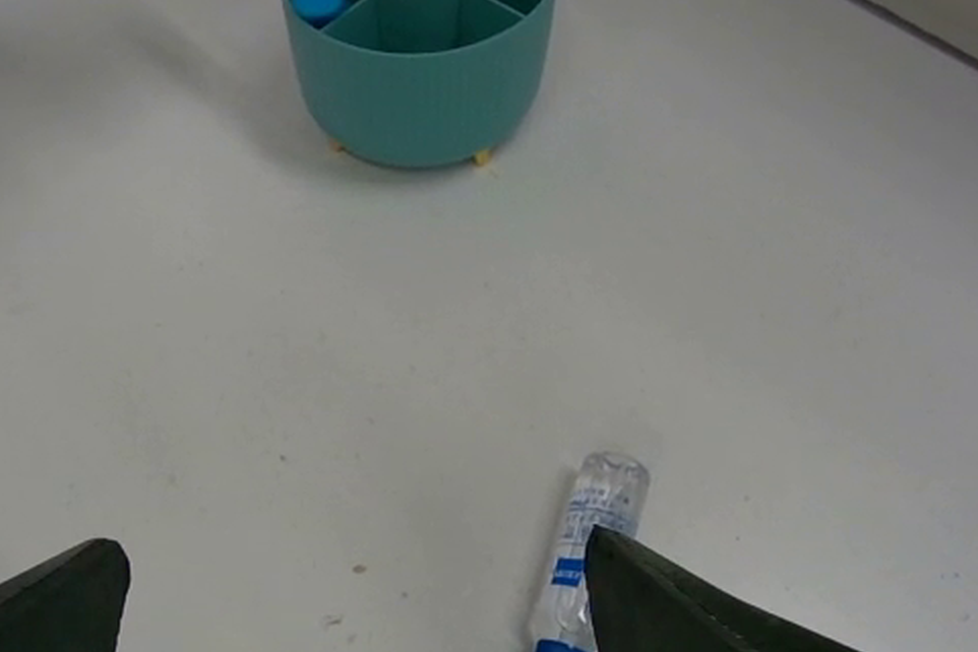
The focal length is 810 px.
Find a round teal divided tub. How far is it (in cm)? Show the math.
Location: (421, 78)
Opposite edges: (295, 61), (543, 61)
Size in pixels = 543 - 295 = 248 px
Real size ≈ 13.4 cm
Distance = focal length · real size / size in pixels = 810 · 13.4 / 248 = 43.8 cm
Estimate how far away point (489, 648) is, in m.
0.360
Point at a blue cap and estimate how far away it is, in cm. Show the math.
Location: (318, 1)
Opposite edges: (291, 5), (344, 5)
Size in pixels = 344 - 291 = 53 px
Real size ≈ 2.7 cm
Distance = focal length · real size / size in pixels = 810 · 2.7 / 53 = 41.3 cm
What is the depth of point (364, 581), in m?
0.377
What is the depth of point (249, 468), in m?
0.405
